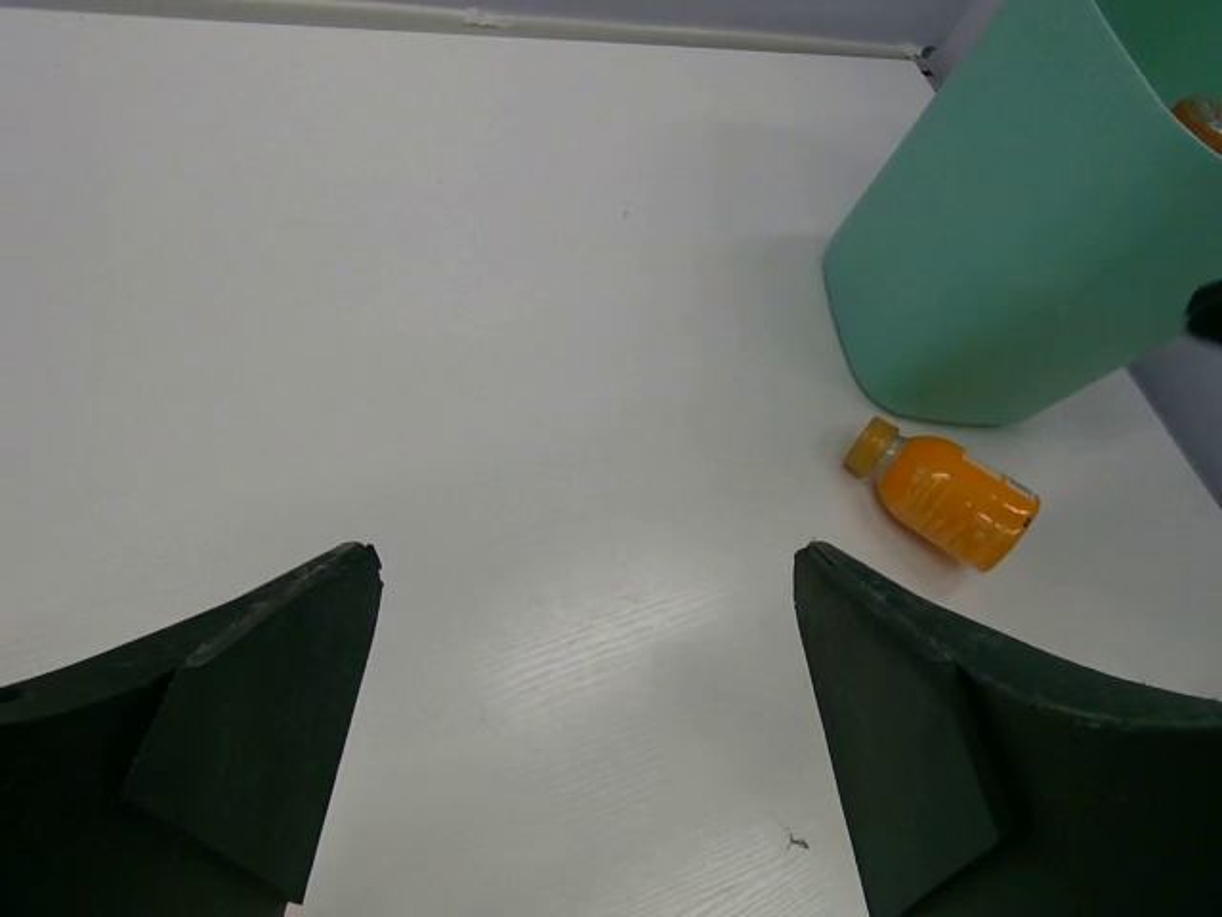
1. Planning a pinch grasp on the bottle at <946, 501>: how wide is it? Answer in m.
Close to 0.062 metres.
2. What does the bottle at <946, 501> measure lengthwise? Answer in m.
That's around 0.116 metres.
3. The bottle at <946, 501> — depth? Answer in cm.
The bottle at <946, 501> sits about 47.4 centimetres away.
